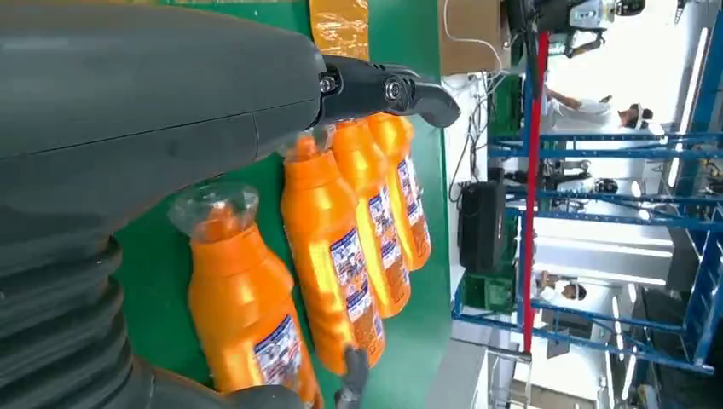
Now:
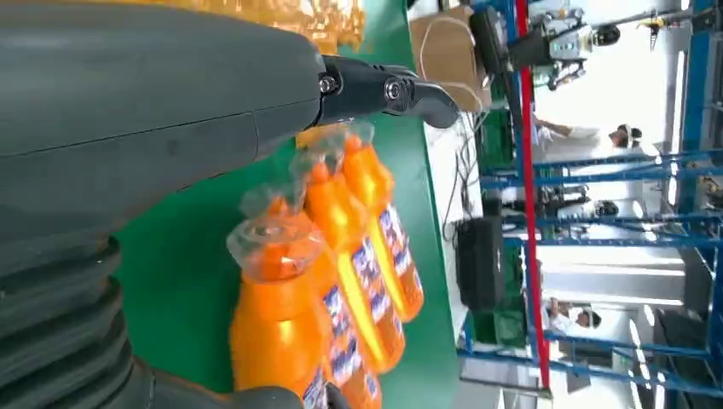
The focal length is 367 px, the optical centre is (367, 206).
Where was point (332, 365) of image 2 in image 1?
[347, 300]
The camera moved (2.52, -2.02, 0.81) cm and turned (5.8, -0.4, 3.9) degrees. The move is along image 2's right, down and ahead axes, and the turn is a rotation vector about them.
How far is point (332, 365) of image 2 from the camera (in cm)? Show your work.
Match in image 1: (347, 300)
Lens distortion: small
Without the rotation = (347, 300) rotated by (-5.8, 0.4, -3.9) degrees = (357, 342)
Shift in x = 357 - 332 = 25 px
Pixels from centre = 357 - 367 = -10 px
Depth = (focal length × move right - pixels from centre × move ahead) / shift = (367 × 2.52 - (-10) × 0.81) / 25 = (924.84 - (-8.1)) / 25 = 932.94 / 25 = 37.3 cm
